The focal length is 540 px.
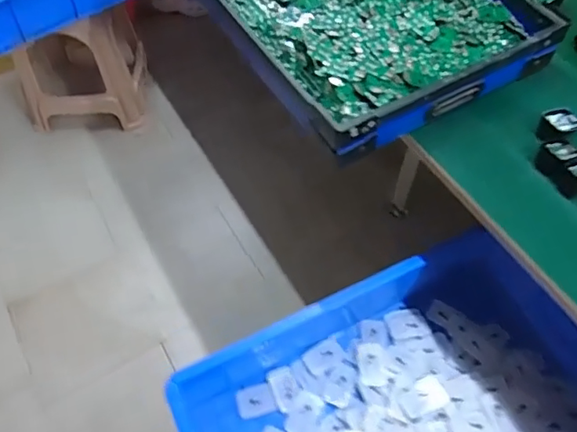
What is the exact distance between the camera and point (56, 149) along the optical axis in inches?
68.30

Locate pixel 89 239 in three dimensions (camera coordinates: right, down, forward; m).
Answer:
(-0.559, 0.063, 1.544)

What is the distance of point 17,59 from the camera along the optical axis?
5.301 ft

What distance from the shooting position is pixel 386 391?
0.90 m

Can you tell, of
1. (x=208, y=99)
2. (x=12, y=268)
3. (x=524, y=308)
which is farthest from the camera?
(x=208, y=99)

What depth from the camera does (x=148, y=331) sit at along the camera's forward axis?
1424 millimetres

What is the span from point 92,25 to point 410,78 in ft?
3.53

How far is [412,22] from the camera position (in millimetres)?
867

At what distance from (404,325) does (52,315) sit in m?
0.94

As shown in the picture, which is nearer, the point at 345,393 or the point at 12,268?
the point at 345,393

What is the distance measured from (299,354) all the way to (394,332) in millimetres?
178

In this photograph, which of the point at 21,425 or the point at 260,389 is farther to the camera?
the point at 21,425

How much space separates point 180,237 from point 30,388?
540 mm

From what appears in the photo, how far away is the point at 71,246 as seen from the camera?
60.38 inches

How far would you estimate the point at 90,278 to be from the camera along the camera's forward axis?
1.49 metres

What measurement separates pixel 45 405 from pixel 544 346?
3.654 ft

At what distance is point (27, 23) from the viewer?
132.6 cm

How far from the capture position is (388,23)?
0.86m

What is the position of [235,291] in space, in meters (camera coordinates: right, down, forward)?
(-0.153, 0.218, 1.588)

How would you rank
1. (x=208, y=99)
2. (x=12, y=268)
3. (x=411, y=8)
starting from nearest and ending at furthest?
(x=411, y=8), (x=12, y=268), (x=208, y=99)

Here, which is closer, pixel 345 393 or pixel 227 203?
pixel 345 393

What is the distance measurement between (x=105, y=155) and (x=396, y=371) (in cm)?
118.5

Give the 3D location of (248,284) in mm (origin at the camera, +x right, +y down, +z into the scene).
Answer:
(-116, 197, 1577)
